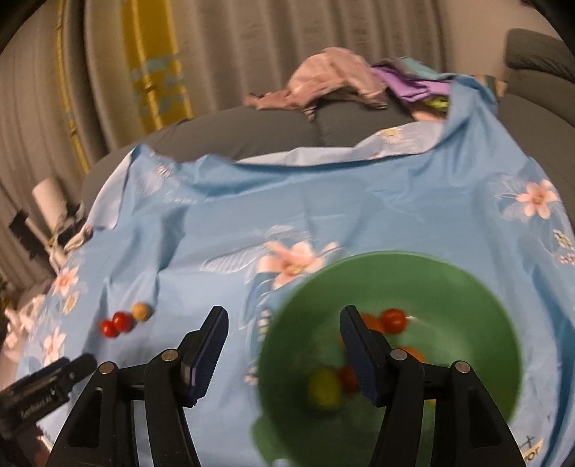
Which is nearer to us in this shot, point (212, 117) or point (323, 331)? point (323, 331)
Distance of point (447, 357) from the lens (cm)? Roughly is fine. ~16 cm
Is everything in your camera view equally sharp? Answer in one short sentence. No, the image is soft in places, with the background looking blurrier than the gripper fingers.
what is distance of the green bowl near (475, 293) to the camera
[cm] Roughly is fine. ~15 cm
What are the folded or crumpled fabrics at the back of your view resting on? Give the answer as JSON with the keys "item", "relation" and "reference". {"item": "crumpled fabrics", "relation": "on", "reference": "grey sofa"}
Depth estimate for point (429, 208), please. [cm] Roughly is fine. ~38 cm
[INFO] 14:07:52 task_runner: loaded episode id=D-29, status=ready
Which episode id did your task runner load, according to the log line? The task runner loaded episode D-29.
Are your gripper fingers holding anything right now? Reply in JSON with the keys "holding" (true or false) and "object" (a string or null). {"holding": false, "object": null}
